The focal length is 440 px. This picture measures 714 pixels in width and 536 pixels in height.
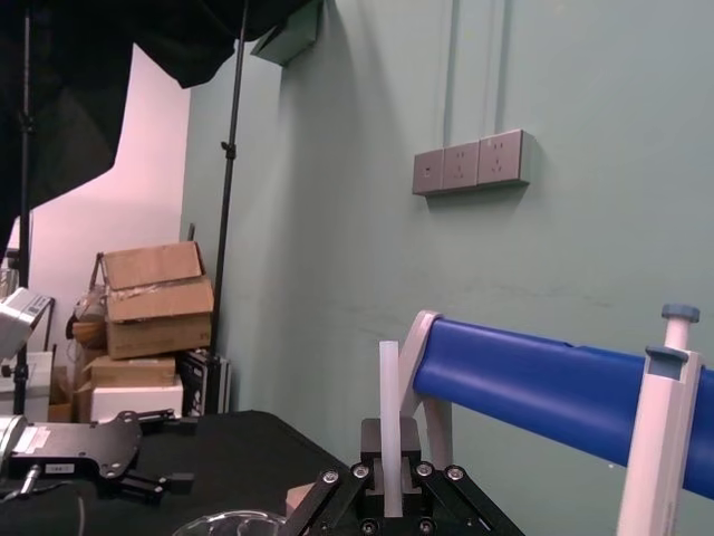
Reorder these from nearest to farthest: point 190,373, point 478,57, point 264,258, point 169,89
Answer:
point 478,57, point 264,258, point 190,373, point 169,89

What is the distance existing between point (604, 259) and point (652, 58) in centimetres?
30.2

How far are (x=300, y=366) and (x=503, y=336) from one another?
1.114 meters

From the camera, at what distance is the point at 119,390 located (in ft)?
5.433

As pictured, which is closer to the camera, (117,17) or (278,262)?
(117,17)

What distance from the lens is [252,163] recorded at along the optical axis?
1.772 m

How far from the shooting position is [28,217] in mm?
1056

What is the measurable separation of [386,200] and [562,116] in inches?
18.17

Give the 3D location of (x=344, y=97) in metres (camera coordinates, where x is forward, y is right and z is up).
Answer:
(1.276, -0.050, 0.517)

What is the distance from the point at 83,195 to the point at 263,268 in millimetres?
1377

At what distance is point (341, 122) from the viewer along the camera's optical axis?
1281mm

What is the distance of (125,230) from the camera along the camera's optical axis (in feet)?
8.068

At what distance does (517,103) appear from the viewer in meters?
0.817

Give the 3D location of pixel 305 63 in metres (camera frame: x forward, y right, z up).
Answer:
(1.471, -0.190, 0.714)

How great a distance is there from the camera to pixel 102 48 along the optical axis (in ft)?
3.934

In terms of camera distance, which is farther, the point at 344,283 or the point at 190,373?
the point at 190,373

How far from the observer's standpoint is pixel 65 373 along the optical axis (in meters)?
2.333
